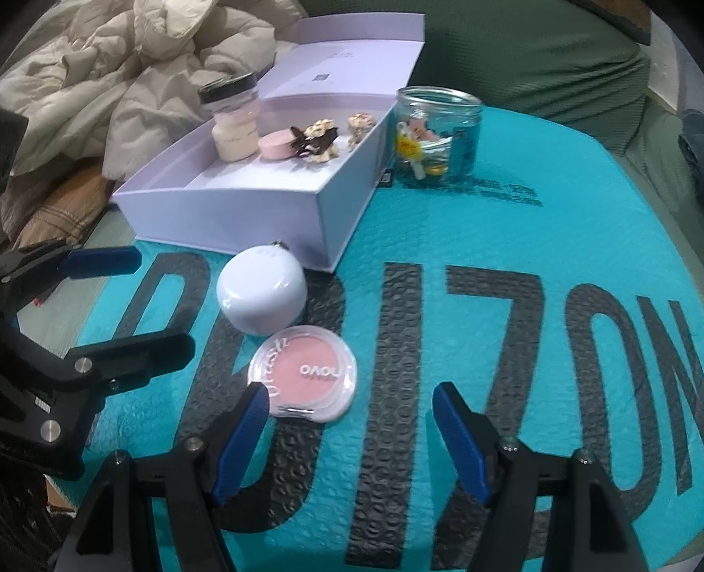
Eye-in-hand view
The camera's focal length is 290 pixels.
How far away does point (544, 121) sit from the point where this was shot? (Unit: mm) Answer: 353
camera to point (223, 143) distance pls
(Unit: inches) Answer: 11
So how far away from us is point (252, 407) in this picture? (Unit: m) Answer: 0.09
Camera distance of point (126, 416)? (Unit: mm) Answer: 124
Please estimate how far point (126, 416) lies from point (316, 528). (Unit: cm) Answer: 14
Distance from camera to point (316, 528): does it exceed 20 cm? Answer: no
